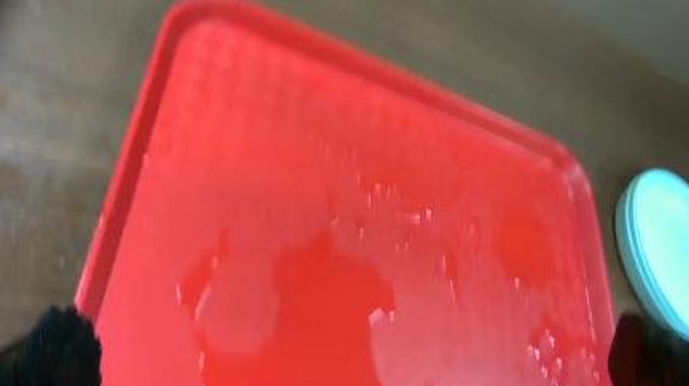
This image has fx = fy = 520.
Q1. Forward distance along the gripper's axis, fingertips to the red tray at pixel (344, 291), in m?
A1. about 0.185 m

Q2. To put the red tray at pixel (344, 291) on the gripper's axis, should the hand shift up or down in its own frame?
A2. down

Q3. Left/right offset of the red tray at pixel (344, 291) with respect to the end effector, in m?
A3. 0.005 m left

